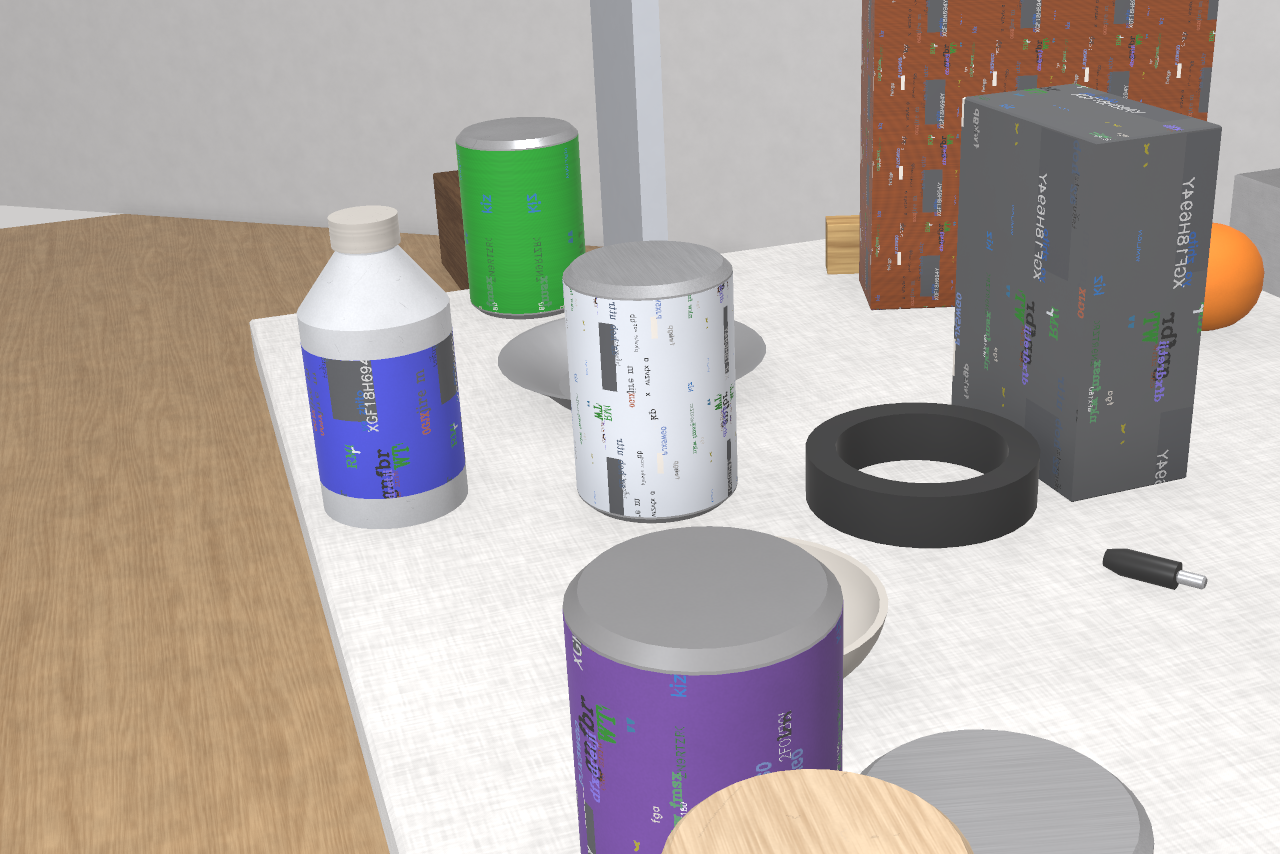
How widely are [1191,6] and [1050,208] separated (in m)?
0.28

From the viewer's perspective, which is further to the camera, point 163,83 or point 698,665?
point 163,83

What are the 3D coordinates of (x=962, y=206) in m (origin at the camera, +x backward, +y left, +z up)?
(-0.731, -0.152, 0.104)

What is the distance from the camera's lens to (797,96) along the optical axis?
13.005ft

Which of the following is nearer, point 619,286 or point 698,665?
point 698,665

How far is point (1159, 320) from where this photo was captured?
66.4cm

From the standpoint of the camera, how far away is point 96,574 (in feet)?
8.74

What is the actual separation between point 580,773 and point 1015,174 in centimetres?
38.1

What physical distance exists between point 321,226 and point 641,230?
5.357 feet

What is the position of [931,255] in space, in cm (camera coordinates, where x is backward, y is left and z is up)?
(-91.8, -17.3, 10.2)

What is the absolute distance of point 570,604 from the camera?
406 millimetres

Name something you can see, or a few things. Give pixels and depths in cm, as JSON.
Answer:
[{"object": "box", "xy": [1084, 279], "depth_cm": 64.6}]

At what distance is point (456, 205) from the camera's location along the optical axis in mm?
3881

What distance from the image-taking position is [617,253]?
0.69m

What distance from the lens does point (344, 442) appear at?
679mm

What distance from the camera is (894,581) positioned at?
0.63m

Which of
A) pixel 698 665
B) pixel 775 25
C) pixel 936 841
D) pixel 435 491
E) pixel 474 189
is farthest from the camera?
pixel 775 25

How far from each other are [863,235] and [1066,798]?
0.56m
